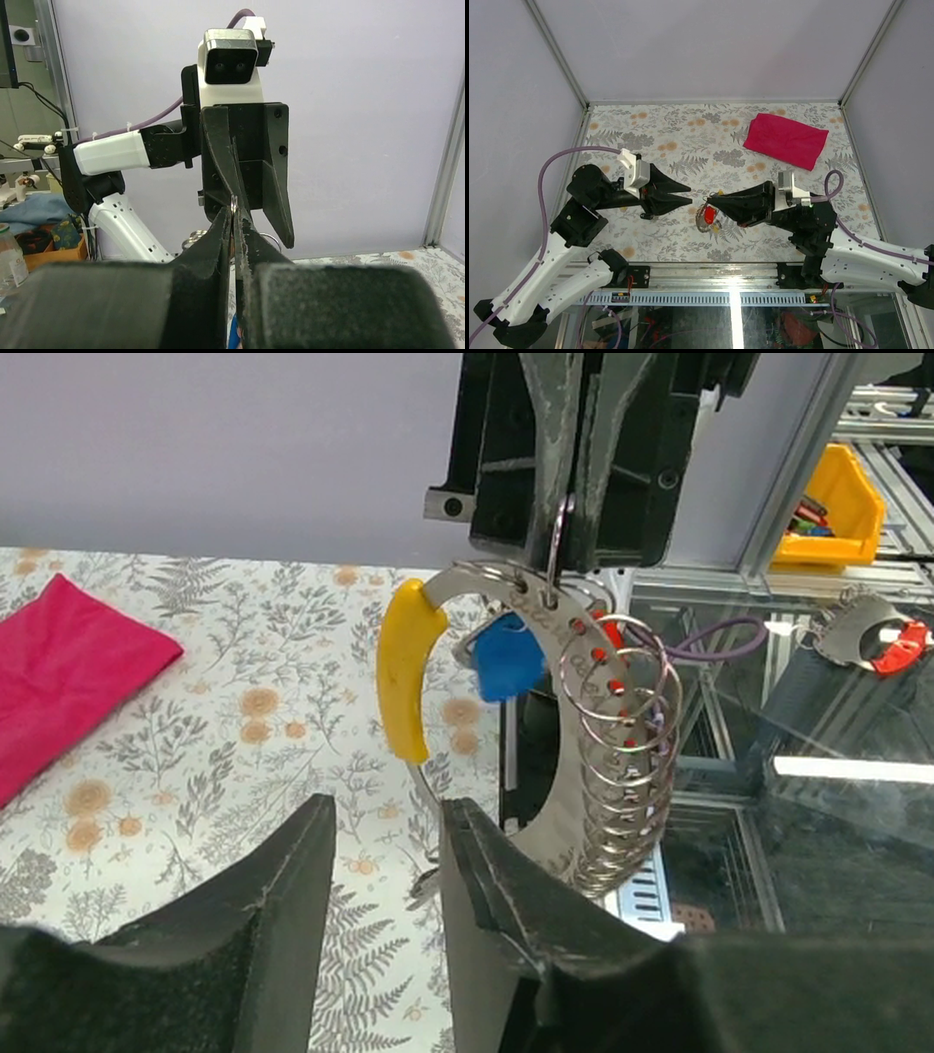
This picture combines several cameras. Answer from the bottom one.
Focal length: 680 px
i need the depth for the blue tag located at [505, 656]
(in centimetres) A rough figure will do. 15 cm.
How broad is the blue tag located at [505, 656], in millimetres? 15 mm.
